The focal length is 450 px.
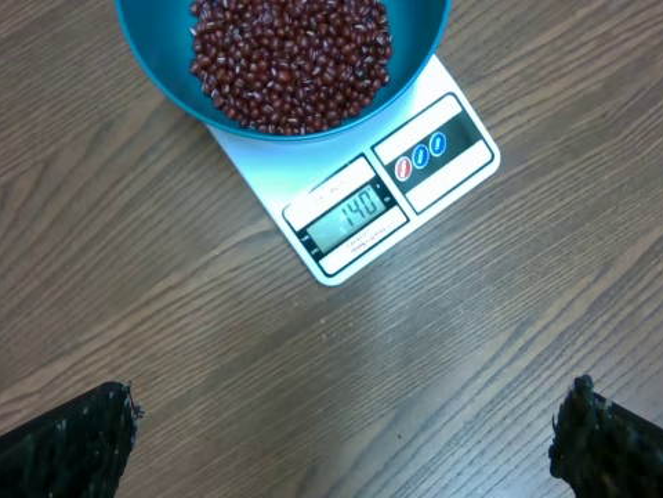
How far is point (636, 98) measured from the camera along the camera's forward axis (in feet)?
1.036

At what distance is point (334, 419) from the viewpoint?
1.029 ft

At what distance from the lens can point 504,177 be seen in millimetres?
317

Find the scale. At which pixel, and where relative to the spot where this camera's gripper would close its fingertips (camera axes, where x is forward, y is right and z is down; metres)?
(365, 208), offset (0.208, 0.019, -0.061)

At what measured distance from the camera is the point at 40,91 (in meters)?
0.330

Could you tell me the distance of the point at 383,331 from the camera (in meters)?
0.315

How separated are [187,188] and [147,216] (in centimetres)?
3.4

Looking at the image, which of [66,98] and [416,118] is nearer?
[416,118]

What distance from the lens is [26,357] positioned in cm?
32.2

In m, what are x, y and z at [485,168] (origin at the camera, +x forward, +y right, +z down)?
(0.303, 0.106, -0.055)

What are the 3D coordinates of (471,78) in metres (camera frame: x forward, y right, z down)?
(0.320, 0.102, -0.124)

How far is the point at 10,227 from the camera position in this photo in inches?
12.86

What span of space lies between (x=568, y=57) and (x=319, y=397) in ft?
0.998

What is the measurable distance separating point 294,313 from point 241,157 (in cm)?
11.3

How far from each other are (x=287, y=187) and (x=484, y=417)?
0.210 meters

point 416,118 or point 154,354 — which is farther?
point 154,354

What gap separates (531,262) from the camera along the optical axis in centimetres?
31.4
